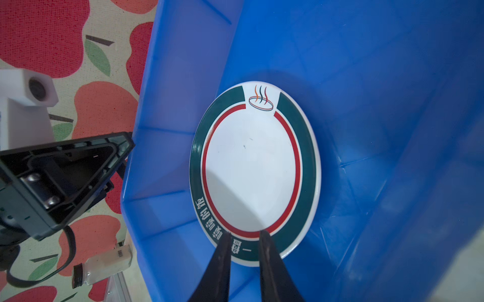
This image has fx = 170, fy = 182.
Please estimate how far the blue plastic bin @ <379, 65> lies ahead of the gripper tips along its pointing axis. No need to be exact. about 3 inches
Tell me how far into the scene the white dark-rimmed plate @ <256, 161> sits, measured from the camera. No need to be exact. about 7 inches
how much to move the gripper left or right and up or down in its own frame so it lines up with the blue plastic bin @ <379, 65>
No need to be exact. right 4 inches, then up 3 inches
